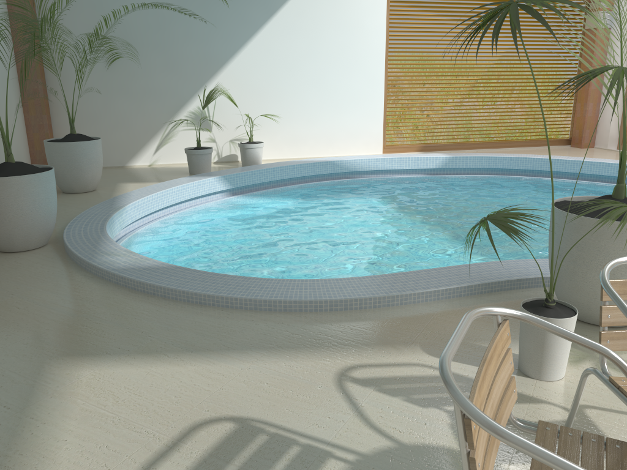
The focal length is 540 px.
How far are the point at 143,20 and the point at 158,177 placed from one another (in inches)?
96.8

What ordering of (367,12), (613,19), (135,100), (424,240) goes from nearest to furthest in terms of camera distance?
(424,240) → (135,100) → (367,12) → (613,19)

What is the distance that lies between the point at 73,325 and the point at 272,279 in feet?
4.02

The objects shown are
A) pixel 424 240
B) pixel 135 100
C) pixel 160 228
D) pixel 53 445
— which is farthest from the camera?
pixel 135 100

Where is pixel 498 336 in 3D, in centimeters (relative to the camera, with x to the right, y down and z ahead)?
(51, 28, 150)

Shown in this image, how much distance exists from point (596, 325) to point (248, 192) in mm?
5641

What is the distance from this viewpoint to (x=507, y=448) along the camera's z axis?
2070 mm

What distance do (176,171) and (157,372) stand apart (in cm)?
600

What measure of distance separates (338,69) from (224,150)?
2.36m

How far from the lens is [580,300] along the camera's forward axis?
9.92 feet

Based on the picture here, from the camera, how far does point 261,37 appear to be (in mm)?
8707

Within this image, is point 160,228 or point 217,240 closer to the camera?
point 217,240

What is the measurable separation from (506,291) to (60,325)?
276 centimetres

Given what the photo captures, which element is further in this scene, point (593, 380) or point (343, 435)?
point (593, 380)

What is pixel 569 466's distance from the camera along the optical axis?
1031 millimetres

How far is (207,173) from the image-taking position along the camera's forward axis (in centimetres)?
759

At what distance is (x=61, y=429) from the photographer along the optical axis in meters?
2.20

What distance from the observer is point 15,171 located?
4316mm

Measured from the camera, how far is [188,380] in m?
2.54

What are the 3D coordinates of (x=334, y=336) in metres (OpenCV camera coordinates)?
(0.11, 0.56, 2.97)

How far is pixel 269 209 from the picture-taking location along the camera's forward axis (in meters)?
6.94

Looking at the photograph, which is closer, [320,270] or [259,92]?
[320,270]

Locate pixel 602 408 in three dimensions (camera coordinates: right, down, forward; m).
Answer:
(1.23, 0.74, 2.31)
